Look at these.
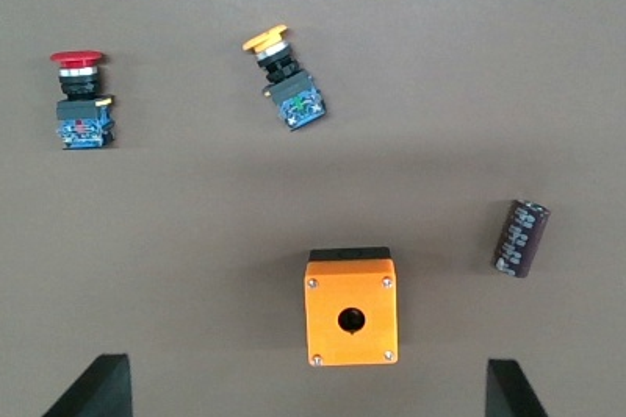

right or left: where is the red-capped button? Left.
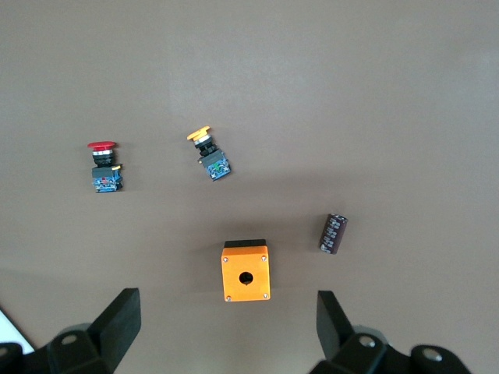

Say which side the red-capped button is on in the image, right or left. Left.
